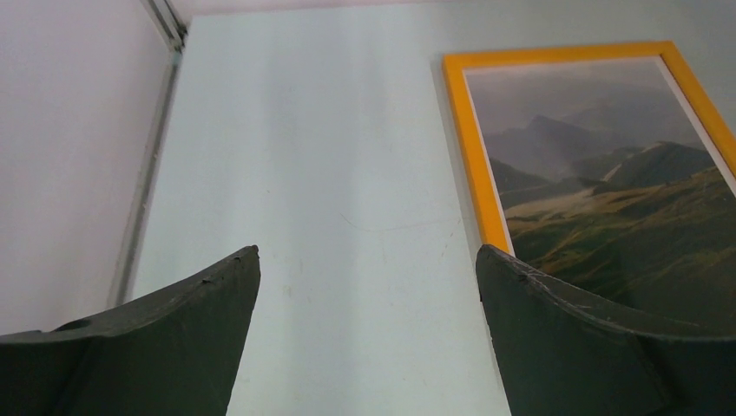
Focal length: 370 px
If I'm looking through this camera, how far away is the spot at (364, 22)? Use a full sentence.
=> The spot at (364, 22) appears at a camera distance of 581 millimetres.
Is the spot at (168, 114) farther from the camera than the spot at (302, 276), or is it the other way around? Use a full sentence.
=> Measured from the camera, the farther of the spot at (168, 114) and the spot at (302, 276) is the spot at (168, 114).
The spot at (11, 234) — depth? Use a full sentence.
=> The spot at (11, 234) lies at roughly 327 millimetres from the camera.
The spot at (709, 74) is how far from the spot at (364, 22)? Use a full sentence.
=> Between the spot at (364, 22) and the spot at (709, 74), the distance is 501 millimetres.
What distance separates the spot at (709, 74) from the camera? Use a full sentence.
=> The depth of the spot at (709, 74) is 522 millimetres.
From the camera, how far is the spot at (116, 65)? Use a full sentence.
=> The spot at (116, 65) lies at roughly 476 millimetres from the camera.
